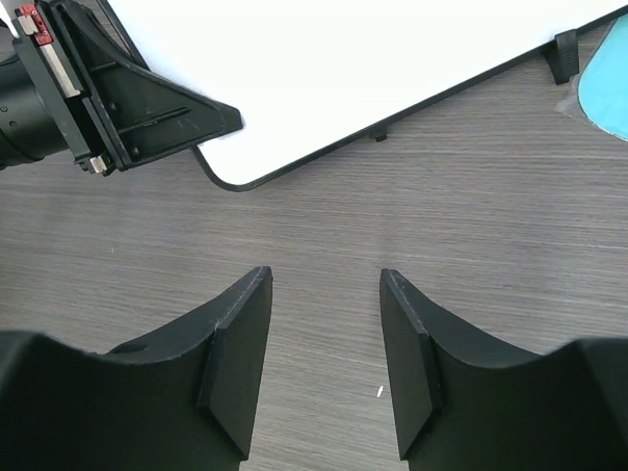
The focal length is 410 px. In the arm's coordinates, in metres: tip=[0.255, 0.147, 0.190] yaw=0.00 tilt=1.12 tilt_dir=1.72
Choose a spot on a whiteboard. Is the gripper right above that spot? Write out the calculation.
Whiteboard: at (316, 59)
Going straight down, the gripper lands at: (395, 300)
Error right in the picture ≈ -0.038 m
Error up in the picture ≈ 0.163 m
Picture right, in the arm's axes = (cos(yaw), sin(yaw)) = (cos(0.00), sin(0.00)) = (1.000, 0.000)
Picture up, in the arm's axes = (-sin(yaw), cos(yaw)) = (0.000, 1.000)
Move = error right × picture right + error up × picture up = -0.038 × (1.000, 0.000) + 0.163 × (0.000, 1.000) = (-0.038, 0.163) m
Target = tip + move = (0.255, 0.147) + (-0.038, 0.163) = (0.217, 0.310) m
Length of the move = √((-0.038)² + 0.163²) = 0.167 m
Lined up (within 0.02 m)? 0.167 ≥ 0.02, so no
